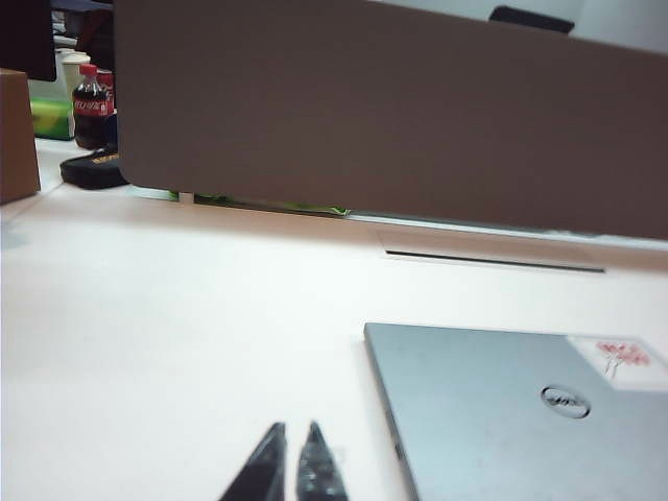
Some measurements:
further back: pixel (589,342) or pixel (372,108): pixel (372,108)
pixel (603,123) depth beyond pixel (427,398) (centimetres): 39.7
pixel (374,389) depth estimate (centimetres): 43.1
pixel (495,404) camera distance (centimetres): 40.7
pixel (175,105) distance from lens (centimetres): 72.7
